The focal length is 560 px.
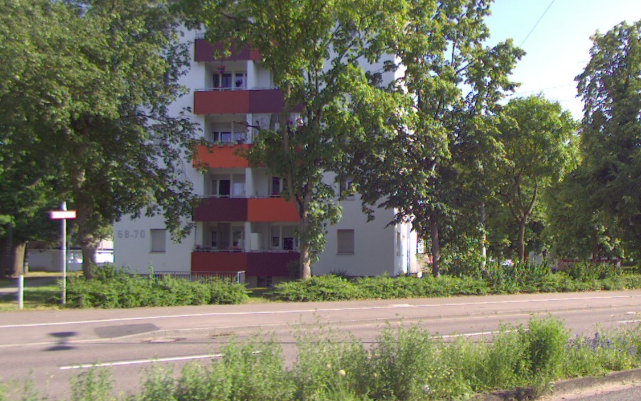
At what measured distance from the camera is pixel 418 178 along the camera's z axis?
20.9 m

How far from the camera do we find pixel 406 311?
14526 mm

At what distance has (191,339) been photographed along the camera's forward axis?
10.4 m

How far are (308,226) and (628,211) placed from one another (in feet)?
61.9

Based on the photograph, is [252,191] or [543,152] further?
[252,191]

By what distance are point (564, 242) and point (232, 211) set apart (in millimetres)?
29435

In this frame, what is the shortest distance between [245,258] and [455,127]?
13.0 meters

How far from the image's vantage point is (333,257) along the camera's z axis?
28420 millimetres

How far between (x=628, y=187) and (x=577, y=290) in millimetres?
6367

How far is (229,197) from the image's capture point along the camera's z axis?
2968cm

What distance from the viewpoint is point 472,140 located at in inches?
811

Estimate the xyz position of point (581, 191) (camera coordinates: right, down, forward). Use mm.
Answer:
(12942, -464, 26606)

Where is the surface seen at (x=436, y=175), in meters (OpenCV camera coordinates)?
(4.42, -0.90, 21.11)

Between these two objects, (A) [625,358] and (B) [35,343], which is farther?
(B) [35,343]

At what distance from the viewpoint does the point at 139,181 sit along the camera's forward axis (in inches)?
730

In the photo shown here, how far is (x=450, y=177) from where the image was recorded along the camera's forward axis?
2390 centimetres

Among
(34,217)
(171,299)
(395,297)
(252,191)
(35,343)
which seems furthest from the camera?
(34,217)

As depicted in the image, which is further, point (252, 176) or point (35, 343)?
point (252, 176)

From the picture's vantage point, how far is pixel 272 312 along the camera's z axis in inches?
558

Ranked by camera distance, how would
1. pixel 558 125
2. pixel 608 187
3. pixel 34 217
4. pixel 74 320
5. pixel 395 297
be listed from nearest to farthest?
1. pixel 74 320
2. pixel 395 297
3. pixel 558 125
4. pixel 608 187
5. pixel 34 217

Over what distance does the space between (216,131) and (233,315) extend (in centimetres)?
1937

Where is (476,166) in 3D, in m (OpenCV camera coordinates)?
(5.86, -1.25, 20.66)

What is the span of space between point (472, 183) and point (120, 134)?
1308 centimetres
